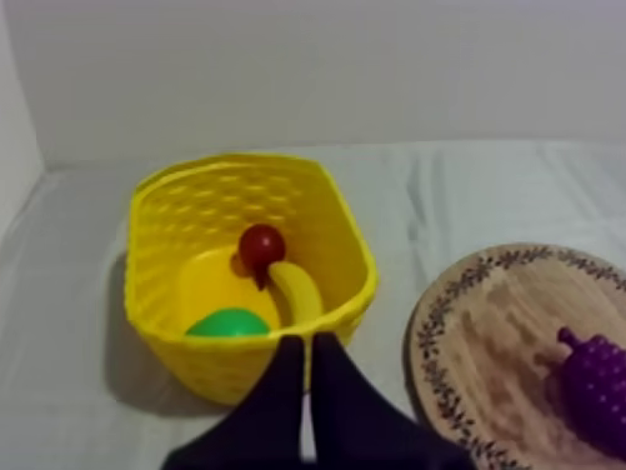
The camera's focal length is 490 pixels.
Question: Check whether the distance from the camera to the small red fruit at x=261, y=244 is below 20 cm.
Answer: No

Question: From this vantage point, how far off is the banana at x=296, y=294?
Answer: In this image, the depth of the banana at x=296, y=294 is roughly 46.4 cm.

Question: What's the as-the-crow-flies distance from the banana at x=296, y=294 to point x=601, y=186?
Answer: The actual distance between the banana at x=296, y=294 and point x=601, y=186 is close to 51.0 cm.

